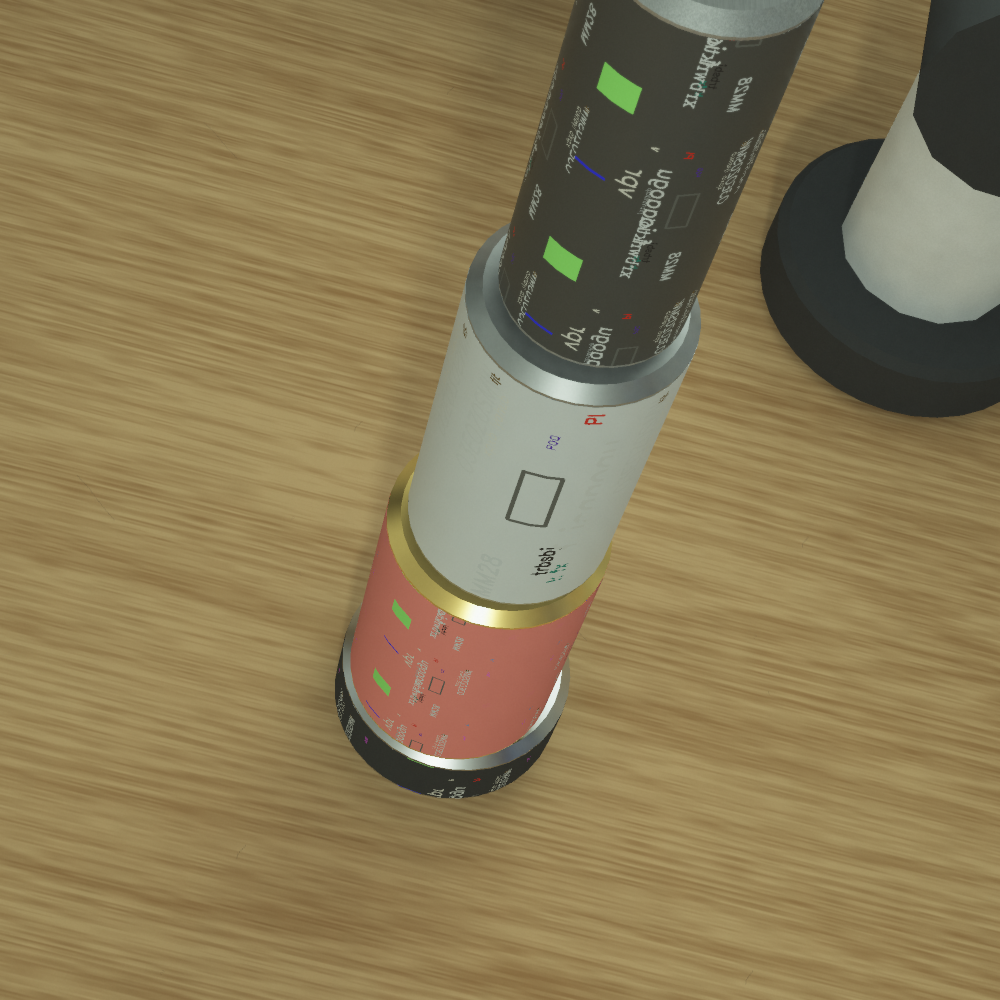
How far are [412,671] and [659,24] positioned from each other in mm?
302

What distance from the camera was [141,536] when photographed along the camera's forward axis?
81.3 cm

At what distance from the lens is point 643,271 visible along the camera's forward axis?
520 mm

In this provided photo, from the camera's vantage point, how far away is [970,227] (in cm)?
84.0

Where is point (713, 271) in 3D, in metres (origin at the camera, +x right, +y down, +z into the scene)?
(0.095, -0.101, 0.931)

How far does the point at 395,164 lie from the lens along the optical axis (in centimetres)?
93.1

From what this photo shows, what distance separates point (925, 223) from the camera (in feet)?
2.786

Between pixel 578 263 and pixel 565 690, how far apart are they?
0.930 ft

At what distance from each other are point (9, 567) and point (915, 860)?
36.2cm

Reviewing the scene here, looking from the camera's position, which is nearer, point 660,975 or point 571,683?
point 660,975

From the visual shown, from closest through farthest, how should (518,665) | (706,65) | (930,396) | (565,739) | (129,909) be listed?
(706,65) < (518,665) < (129,909) < (565,739) < (930,396)

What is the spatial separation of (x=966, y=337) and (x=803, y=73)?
18.3 cm

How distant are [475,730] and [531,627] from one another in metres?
0.077

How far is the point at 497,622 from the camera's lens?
0.659 meters

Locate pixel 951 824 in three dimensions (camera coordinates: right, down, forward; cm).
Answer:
(17.4, 12.5, 81.1)

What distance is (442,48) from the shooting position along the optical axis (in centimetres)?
97.1

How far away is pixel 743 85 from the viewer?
46.5 centimetres

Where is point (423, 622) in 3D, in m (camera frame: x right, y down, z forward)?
(-0.024, 0.039, 0.672)

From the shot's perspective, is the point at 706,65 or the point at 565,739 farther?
the point at 565,739

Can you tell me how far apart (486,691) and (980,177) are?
10.98 inches

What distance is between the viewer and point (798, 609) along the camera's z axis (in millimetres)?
849

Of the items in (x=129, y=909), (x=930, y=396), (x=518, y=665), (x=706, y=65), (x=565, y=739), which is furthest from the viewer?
(x=930, y=396)
